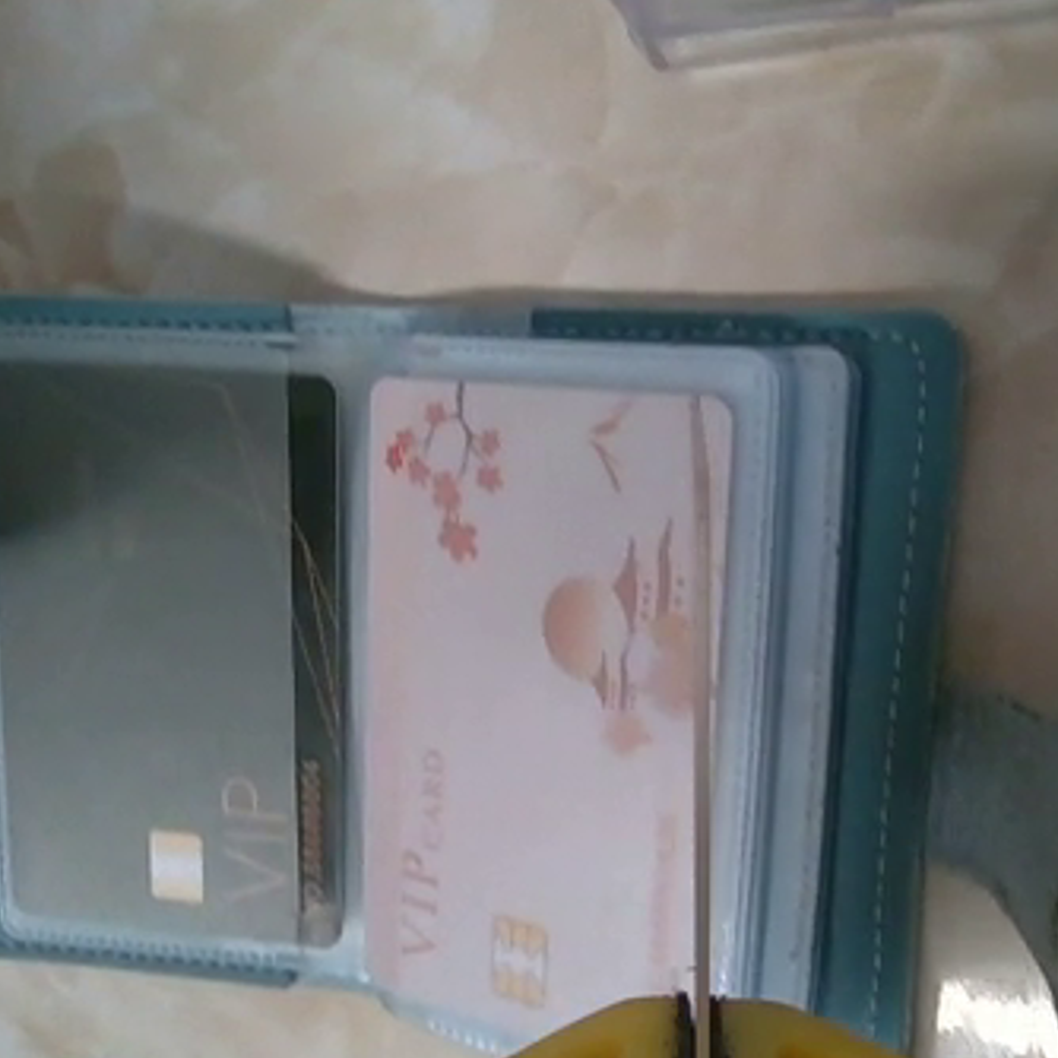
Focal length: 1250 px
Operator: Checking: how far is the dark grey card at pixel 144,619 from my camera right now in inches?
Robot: 7.3in.
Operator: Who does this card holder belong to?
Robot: The photo can't tell me that.
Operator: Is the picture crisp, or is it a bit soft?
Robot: It is rather soft and blurry, so the fine details are hard to make out.
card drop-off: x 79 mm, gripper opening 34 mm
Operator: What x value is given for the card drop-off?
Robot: 79 mm
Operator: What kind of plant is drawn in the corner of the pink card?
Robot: It shows a thin branch with small reddish-pink blossoms.
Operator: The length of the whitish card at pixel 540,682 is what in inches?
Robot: 3.4in.
